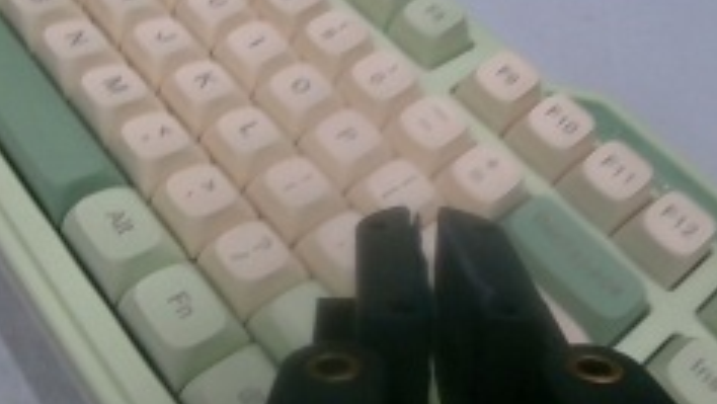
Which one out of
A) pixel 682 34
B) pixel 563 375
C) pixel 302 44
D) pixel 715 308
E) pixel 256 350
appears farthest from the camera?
pixel 682 34

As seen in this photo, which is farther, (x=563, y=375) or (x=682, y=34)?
(x=682, y=34)

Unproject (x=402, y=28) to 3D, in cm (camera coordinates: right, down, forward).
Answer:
(1.2, -4.8, 18.6)

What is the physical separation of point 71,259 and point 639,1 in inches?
9.97

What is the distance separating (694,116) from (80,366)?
0.730ft

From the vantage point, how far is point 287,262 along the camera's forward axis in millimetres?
138

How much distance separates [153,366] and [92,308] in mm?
17

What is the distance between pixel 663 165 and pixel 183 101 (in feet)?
0.412

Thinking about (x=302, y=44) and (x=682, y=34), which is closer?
(x=302, y=44)

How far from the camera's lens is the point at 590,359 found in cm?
7.1

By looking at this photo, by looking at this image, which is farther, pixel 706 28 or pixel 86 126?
pixel 706 28

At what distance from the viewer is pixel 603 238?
0.158 m

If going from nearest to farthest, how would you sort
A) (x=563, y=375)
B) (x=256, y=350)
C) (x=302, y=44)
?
(x=563, y=375) < (x=256, y=350) < (x=302, y=44)

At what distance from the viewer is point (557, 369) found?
0.227 ft

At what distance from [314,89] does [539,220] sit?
0.210 feet

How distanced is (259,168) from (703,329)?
0.353 feet

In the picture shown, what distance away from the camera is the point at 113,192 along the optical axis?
0.143 m

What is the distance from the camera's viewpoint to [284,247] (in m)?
0.141

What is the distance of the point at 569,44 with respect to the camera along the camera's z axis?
0.846 ft

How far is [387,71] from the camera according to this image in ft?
0.568

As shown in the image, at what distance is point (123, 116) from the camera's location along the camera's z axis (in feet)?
0.511

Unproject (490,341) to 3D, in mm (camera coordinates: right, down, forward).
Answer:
(15, 16, 73)

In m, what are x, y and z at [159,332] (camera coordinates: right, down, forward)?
(-0.038, 0.025, 0.125)
